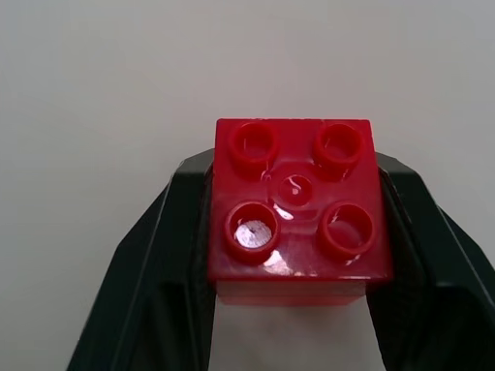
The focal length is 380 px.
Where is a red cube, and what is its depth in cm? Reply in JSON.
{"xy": [298, 237], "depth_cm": 6.8}
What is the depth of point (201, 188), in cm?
7.0
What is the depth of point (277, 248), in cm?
6.8
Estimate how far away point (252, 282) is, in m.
0.067
